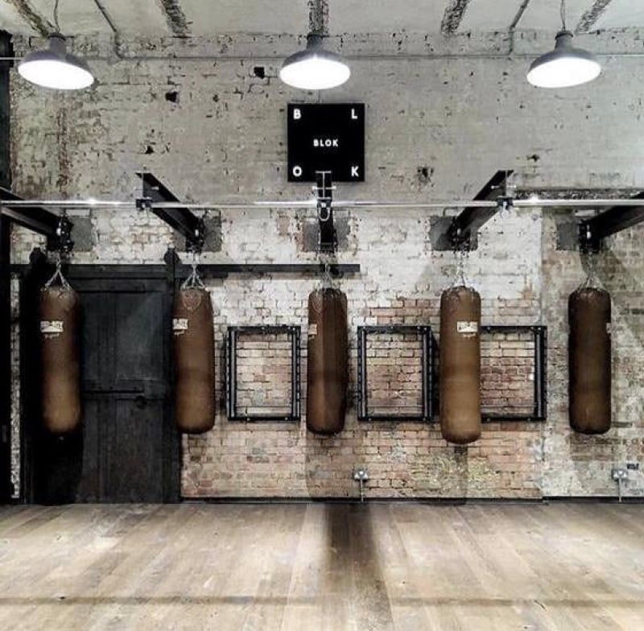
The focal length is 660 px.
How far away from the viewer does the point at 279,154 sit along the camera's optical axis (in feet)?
18.6

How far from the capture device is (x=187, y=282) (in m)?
5.56

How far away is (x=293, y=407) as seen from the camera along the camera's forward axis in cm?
554

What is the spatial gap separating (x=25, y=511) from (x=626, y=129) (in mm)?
5877

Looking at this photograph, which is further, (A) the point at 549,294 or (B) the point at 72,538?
(A) the point at 549,294

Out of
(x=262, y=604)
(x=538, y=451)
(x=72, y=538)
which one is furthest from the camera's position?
(x=538, y=451)

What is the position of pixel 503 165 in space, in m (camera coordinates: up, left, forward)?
(1.28, -1.54, 5.65)

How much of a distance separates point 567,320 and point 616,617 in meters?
2.81

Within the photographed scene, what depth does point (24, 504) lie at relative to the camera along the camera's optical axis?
5.54m

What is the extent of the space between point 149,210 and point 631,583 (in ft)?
11.8

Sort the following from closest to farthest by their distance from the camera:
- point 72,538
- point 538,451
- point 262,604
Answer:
point 262,604 → point 72,538 → point 538,451

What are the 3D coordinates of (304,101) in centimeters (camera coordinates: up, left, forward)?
(182, 15, 566)

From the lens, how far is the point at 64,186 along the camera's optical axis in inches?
224

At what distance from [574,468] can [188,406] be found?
3216 mm

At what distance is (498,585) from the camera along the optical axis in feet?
12.0

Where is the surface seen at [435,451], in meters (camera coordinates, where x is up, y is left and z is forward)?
(-1.14, -0.96, 5.58)

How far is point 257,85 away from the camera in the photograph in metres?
5.68

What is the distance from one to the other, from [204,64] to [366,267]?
223 cm

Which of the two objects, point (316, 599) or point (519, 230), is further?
point (519, 230)

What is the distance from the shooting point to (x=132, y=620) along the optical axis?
320 cm

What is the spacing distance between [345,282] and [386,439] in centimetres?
137

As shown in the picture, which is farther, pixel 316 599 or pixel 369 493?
pixel 369 493

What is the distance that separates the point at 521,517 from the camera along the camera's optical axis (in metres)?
5.12
